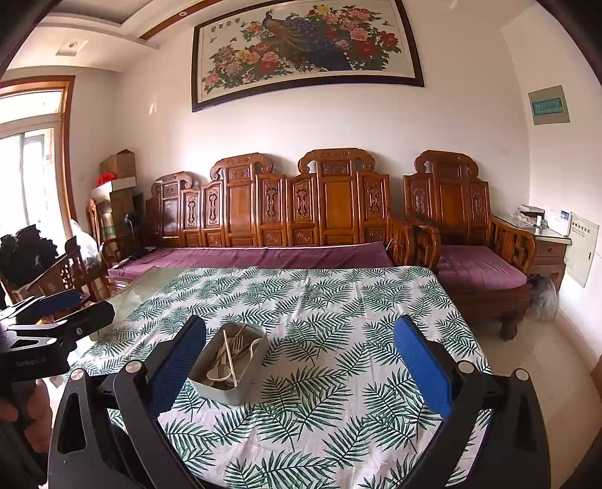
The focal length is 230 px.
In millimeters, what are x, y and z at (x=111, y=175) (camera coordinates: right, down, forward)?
(-1741, -726, 1517)

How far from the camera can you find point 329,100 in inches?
52.86

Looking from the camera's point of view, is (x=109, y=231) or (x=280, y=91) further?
(x=109, y=231)

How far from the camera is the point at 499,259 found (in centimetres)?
102.0

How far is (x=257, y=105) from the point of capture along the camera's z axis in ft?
4.72

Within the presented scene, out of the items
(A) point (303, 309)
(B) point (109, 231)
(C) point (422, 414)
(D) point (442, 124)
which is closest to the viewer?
(C) point (422, 414)

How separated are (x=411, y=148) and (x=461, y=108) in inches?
22.86

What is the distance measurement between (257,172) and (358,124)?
0.79 metres

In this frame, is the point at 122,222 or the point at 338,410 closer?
the point at 338,410

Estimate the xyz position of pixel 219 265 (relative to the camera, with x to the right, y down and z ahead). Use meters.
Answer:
(-0.491, 0.069, 1.361)

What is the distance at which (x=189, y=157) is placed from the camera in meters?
1.67

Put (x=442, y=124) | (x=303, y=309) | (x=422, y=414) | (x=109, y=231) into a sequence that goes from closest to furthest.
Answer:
(x=422, y=414) < (x=303, y=309) < (x=442, y=124) < (x=109, y=231)

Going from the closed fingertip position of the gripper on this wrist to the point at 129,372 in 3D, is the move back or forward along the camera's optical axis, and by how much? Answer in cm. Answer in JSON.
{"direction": "back", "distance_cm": 6.8}

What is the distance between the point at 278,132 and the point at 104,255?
1693 millimetres

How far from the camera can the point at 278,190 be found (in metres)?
1.57

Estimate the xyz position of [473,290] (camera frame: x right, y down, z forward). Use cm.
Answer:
(81.3, 16.9, 85.6)

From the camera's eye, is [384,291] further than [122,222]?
No

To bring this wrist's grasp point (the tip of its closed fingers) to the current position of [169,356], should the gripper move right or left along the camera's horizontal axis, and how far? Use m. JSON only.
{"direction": "left", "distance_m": 0.055}

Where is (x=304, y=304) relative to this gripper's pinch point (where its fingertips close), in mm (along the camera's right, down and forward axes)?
(15, 120, 581)

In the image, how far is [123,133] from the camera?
170.7cm

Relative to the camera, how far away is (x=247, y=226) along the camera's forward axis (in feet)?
5.40

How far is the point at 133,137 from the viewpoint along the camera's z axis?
1.70 meters

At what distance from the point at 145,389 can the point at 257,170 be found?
5.466 feet

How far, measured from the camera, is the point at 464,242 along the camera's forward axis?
4.314ft

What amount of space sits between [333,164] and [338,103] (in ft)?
1.50

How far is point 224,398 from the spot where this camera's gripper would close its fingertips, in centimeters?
36.1

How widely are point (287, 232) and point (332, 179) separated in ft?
1.55
